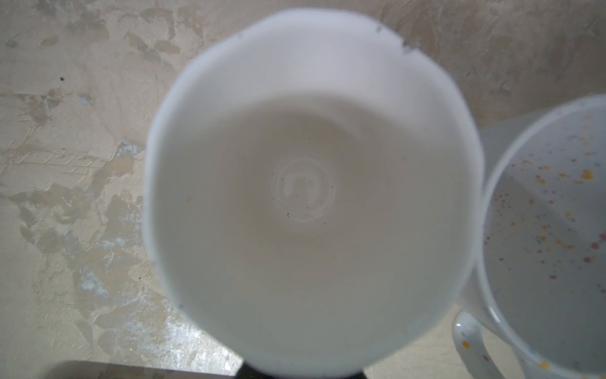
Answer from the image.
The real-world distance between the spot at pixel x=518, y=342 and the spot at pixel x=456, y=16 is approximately 19.9 centimetres.
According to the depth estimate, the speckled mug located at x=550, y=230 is 11.8 centimetres from the camera.
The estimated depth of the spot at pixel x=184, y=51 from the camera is 16.3 centimetres.
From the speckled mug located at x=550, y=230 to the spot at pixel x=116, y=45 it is 30.9 centimetres.
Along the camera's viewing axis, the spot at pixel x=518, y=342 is 7.0 centimetres out.
